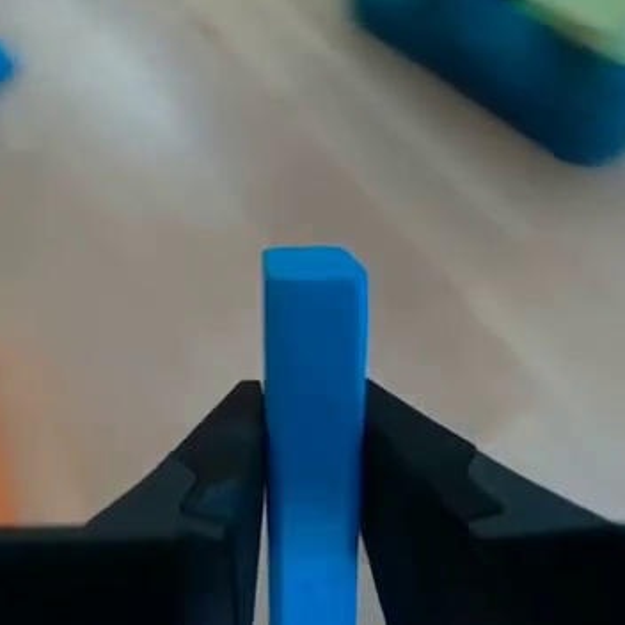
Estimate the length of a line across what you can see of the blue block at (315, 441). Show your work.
Physical size ≈ 1.4 cm
Opposite edges: (268, 441), (361, 441)
Size in the image = 361 - 268 = 93 px
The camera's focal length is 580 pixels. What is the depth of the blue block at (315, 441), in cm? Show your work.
Distance from the camera = focal length · physical size / size in the image = 580 · 1.4 / 93 = 8.7 cm
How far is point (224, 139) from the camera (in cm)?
31.3
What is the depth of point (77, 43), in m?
0.377
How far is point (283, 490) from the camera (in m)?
0.087
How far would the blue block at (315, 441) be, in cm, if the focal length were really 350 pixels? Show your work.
Distance from the camera = focal length · physical size / size in the image = 350 · 1.4 / 93 = 5.3 cm
